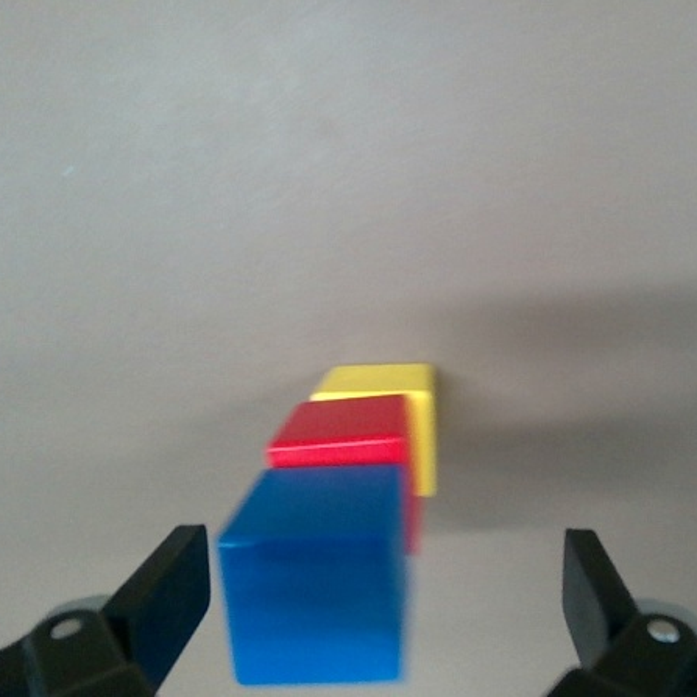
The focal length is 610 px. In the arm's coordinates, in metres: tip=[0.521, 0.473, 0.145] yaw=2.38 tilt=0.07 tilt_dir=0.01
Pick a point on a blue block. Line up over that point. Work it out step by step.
Blue block: at (312, 580)
Spot straight below the gripper: (394, 539)
Offset right in the image ≈ -0.021 m
Offset up in the image ≈ -0.009 m
Image right, in the arm's axes = (cos(yaw), sin(yaw)) = (cos(2.38), sin(2.38)) = (-0.724, 0.690)
Image up, in the arm's axes = (-sin(yaw), cos(yaw)) = (-0.690, -0.724)
Move = offset right × image right + offset up × image up = -0.021 × (-0.724, 0.690) + (-0.009) × (-0.690, -0.724) = (0.021, -0.008) m
Target = tip + move = (0.521, 0.473) + (0.021, -0.008) = (0.542, 0.465) m
Distance to move = √(0.021² + (-0.008)²) = 0.022 m
Lined up before moving (within 0.02 m)? 0.022 ≥ 0.02, so no
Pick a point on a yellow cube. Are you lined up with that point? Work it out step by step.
Yellow cube: at (384, 387)
Spot straight below the gripper: (394, 539)
Offset right in the image ≈ -0.015 m
Offset up in the image ≈ 0.014 m
Image right, in the arm's axes = (cos(yaw), sin(yaw)) = (cos(2.38), sin(2.38)) = (-0.724, 0.690)
Image up, in the arm's axes = (-sin(yaw), cos(yaw)) = (-0.690, -0.724)
Move = offset right × image right + offset up × image up = -0.015 × (-0.724, 0.690) + 0.014 × (-0.690, -0.724) = (0.001, -0.020) m
Target = tip + move = (0.521, 0.473) + (0.001, -0.020) = (0.522, 0.453) m
Distance to move = √(0.001² + (-0.020)²) = 0.02002 m
Lined up (within 0.02 m)? 0.02002 ≥ 0.02, so no
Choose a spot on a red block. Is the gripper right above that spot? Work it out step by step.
Red block: at (339, 437)
Spot straight below the gripper: (394, 539)
Offset right in the image ≈ -0.024 m
Offset up in the image ≈ 0.012 m
Image right, in the arm's axes = (cos(yaw), sin(yaw)) = (cos(2.38), sin(2.38)) = (-0.724, 0.690)
Image up, in the arm's axes = (-sin(yaw), cos(yaw)) = (-0.690, -0.724)
Move = offset right × image right + offset up × image up = -0.024 × (-0.724, 0.690) + 0.012 × (-0.690, -0.724) = (0.009, -0.025) m
Target = tip + move = (0.521, 0.473) + (0.009, -0.025) = (0.530, 0.448) m
Distance to move = √(0.009² + (-0.025)²) = 0.027 m
Lined up (within 0.02 m)? 0.027 ≥ 0.02, so no
